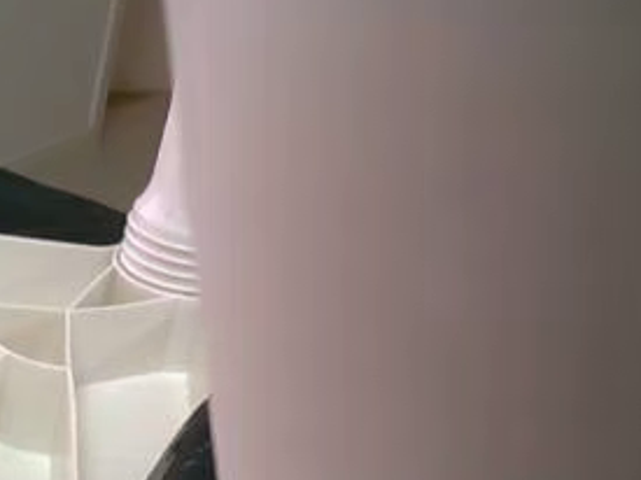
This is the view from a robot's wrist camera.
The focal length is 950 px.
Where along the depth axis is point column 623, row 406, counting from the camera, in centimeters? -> The depth is 5.0 cm.
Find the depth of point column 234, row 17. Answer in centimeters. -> It's roughly 5.4 cm from the lens.
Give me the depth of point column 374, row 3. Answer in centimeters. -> About 4.9 cm from the camera.
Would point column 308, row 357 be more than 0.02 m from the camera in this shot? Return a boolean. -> true
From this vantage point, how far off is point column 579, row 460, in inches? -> About 2.0 in from the camera.
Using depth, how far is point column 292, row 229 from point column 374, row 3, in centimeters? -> I get 1.4 cm.
